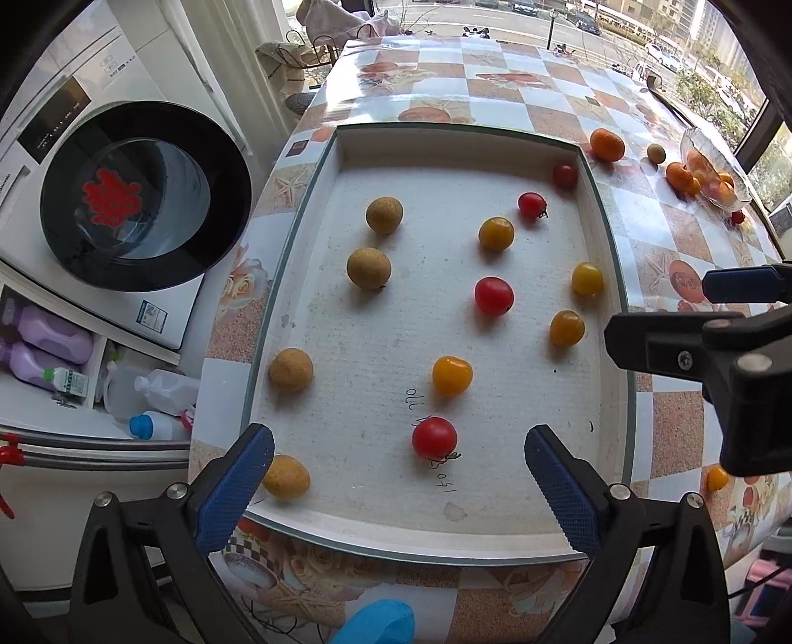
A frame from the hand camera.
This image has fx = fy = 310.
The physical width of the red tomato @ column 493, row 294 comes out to 2 cm.
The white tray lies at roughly 15 cm from the camera.
